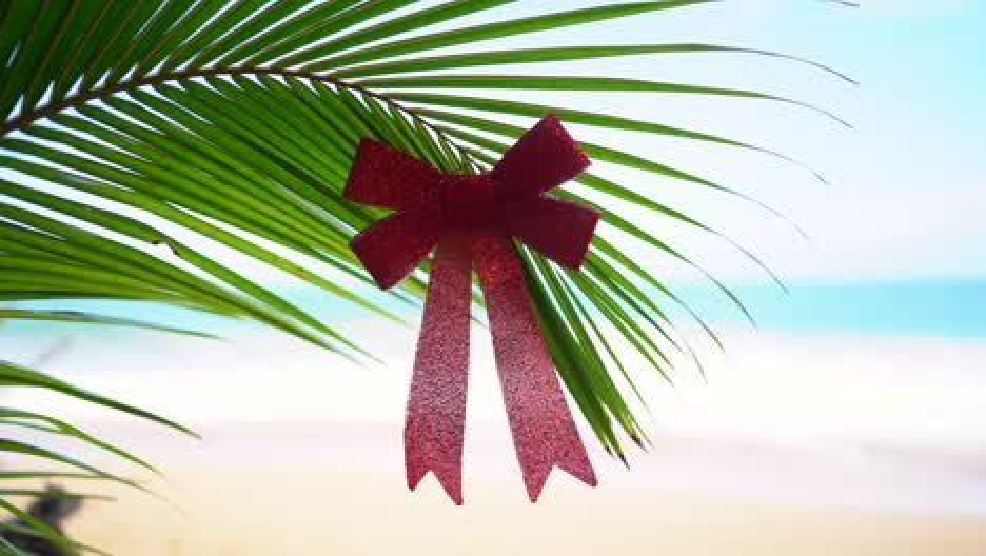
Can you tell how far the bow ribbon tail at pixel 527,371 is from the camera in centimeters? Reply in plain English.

The estimated depth of the bow ribbon tail at pixel 527,371 from the camera is 82.1 cm.

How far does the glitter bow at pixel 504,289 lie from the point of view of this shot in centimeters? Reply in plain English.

The camera's distance to the glitter bow at pixel 504,289 comes out to 82.8 cm.

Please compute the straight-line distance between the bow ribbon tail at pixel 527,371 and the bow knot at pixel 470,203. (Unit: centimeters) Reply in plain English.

Straight-line distance, the bow ribbon tail at pixel 527,371 to the bow knot at pixel 470,203: 8.4 cm.

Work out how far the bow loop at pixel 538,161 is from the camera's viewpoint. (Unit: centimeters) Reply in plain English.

The z-distance from the camera to the bow loop at pixel 538,161 is 81.9 cm.

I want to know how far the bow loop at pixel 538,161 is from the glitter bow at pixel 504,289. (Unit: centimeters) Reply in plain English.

The vector from the bow loop at pixel 538,161 to the glitter bow at pixel 504,289 has a length of 6.3 cm.

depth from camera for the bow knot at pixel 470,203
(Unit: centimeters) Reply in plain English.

The camera's distance to the bow knot at pixel 470,203 comes out to 82.5 cm.

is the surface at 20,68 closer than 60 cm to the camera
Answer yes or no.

no

